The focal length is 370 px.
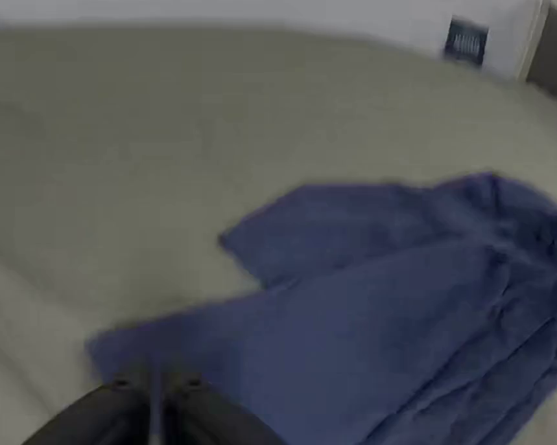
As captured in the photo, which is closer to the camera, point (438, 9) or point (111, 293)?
point (111, 293)

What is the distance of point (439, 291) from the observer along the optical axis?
1.036ft

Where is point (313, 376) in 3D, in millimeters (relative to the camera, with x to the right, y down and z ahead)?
(29, 106, 249)

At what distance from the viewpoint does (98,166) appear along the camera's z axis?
354mm

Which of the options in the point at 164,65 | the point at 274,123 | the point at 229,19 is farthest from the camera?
the point at 229,19

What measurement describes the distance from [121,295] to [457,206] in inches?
14.36

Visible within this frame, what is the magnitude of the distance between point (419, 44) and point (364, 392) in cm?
117.4

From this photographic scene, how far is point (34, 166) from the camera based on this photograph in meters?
0.332

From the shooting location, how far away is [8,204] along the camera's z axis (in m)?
0.286

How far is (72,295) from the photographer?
0.802ft

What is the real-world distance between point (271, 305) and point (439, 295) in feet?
0.508

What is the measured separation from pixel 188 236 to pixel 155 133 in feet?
0.566

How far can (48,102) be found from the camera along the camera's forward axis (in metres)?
0.434

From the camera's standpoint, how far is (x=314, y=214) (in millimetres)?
362

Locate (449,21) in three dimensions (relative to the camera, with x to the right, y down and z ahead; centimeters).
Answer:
(61.4, -63.2, 105.6)

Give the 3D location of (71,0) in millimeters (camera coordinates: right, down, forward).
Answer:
(-540, -639, 790)

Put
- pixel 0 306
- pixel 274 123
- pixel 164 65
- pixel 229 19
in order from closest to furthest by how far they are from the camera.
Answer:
1. pixel 0 306
2. pixel 274 123
3. pixel 164 65
4. pixel 229 19

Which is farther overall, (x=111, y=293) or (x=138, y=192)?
(x=138, y=192)

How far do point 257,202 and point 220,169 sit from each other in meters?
0.062

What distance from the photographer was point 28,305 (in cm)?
22.6

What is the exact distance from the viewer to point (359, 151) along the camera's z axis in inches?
18.87

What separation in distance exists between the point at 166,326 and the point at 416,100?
24.66 inches

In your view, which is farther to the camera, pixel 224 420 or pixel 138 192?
pixel 138 192
